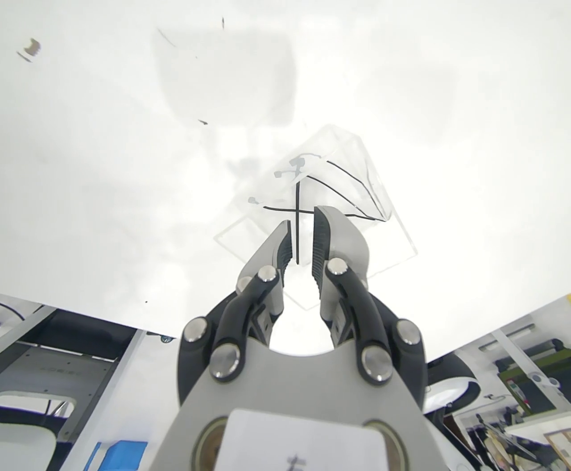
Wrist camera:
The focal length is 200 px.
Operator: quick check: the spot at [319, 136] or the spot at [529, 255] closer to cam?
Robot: That's the spot at [319, 136].
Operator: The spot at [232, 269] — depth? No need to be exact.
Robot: Depth: 0.18m.
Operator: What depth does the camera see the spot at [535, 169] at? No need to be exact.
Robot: The depth is 0.16m.
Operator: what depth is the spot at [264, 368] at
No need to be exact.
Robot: Somewhere near 0.06m.
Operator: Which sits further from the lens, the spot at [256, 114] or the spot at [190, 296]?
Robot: The spot at [190, 296] is further away.
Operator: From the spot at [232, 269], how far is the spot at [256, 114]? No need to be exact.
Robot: Just about 0.13m.
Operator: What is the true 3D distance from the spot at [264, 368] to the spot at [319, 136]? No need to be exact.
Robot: It comes to 0.12m.
